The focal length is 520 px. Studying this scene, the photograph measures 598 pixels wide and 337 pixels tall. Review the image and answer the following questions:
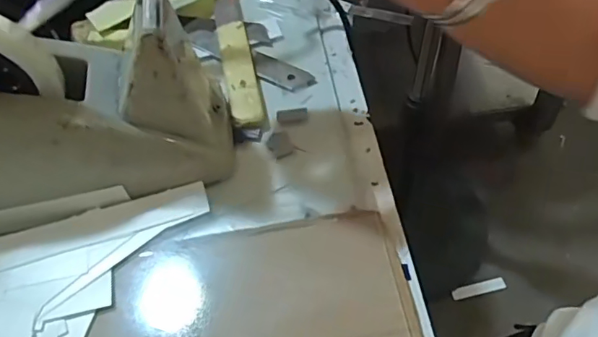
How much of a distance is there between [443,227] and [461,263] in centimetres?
7.9

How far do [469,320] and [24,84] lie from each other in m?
0.926

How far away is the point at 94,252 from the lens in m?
0.278

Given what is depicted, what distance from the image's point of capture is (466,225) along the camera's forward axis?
1.077 m

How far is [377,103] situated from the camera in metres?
1.090

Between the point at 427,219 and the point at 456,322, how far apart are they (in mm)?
211

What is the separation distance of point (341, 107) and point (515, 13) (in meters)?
0.114

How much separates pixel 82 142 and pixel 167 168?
0.152 feet

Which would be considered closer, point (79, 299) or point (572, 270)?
point (79, 299)

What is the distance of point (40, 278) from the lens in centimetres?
27.1

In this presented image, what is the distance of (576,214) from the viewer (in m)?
1.071

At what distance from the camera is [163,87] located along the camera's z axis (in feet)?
0.845

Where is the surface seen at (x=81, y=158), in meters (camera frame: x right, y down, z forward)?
(-0.112, -0.005, 0.272)

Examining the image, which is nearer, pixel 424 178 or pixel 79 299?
pixel 79 299

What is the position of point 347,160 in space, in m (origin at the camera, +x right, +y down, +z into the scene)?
(0.029, -0.005, 0.312)

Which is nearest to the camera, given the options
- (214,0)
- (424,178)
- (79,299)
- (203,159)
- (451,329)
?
(79,299)

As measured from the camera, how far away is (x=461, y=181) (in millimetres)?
1096

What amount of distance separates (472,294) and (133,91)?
0.919 meters

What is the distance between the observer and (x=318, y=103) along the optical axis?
0.338m

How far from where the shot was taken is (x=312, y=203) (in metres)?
0.293

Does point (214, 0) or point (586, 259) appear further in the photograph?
point (586, 259)

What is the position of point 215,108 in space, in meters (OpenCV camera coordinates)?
(-0.050, -0.036, 0.314)

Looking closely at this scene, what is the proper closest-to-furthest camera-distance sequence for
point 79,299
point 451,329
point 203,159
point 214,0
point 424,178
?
point 79,299 → point 203,159 → point 214,0 → point 451,329 → point 424,178
